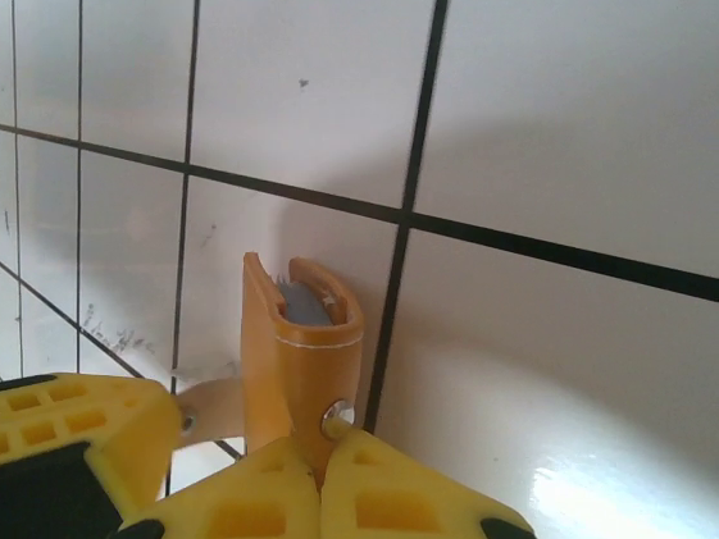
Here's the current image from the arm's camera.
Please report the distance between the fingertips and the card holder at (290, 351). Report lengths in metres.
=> Around 0.023 m
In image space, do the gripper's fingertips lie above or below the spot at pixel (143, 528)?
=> Above
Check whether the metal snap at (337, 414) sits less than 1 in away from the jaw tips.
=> Yes
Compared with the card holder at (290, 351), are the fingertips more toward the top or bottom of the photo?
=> Bottom
